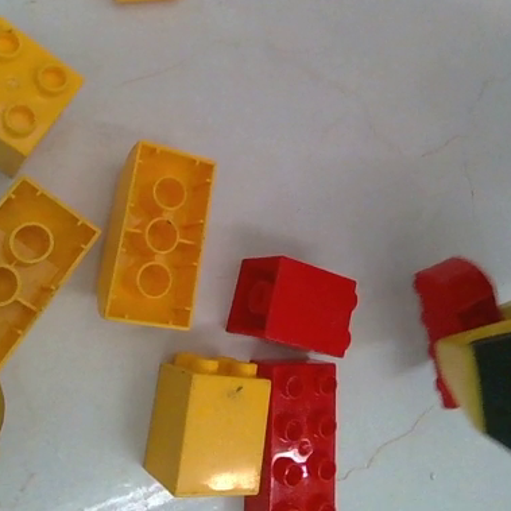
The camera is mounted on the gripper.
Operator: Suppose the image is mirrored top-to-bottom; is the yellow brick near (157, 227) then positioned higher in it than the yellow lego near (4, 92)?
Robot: yes
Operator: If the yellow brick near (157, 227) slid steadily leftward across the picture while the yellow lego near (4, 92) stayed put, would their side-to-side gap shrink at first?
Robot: yes
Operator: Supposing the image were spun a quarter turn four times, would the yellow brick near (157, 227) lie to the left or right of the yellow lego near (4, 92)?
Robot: right
